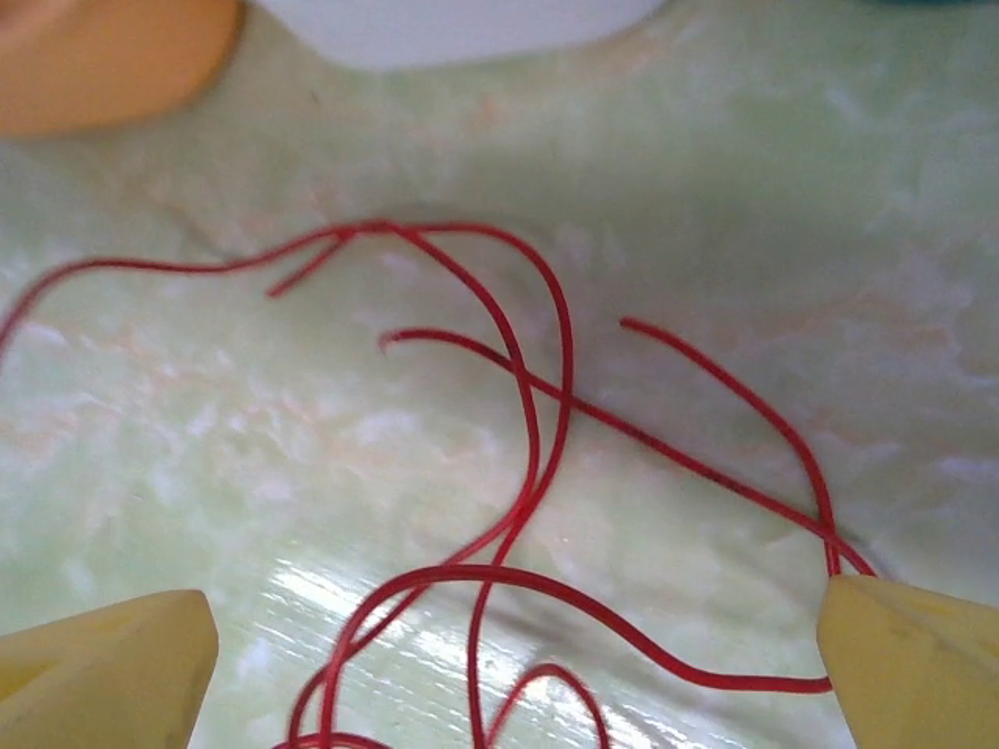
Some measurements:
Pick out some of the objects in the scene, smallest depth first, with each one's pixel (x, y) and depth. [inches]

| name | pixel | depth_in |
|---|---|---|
| orange plastic object | [66, 64] | 7.3 |
| red cord | [312, 720] | 7.9 |

